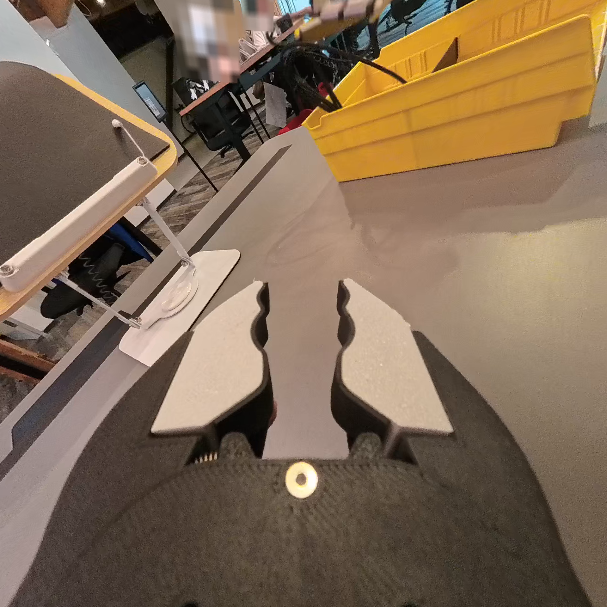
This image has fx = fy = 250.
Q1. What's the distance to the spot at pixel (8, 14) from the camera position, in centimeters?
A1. 291.3 cm

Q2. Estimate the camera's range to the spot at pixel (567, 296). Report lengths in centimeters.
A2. 17.4 cm

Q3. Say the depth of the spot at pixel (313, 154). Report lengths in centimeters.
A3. 56.4 cm

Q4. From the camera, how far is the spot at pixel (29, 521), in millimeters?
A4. 283 mm

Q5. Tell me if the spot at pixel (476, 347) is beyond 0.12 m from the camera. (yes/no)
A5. yes

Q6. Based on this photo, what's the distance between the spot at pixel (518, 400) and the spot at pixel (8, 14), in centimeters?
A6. 559.0 cm

